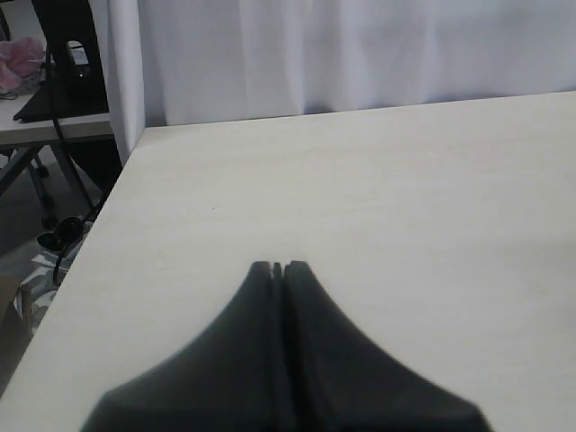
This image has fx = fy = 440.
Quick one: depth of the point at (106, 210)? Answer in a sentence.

The distance between the lens and the point at (106, 210) is 0.512 m.

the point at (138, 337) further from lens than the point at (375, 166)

no

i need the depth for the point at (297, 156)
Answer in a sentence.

The distance from the camera to the point at (297, 156) comes out to 0.574 m.

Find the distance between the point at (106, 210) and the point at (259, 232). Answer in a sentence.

The estimated distance from the point at (259, 232) to the point at (106, 210) is 0.191 m.

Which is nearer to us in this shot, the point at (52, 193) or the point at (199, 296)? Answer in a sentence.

When the point at (52, 193) and the point at (199, 296) are compared by distance to the camera, the closer is the point at (199, 296).

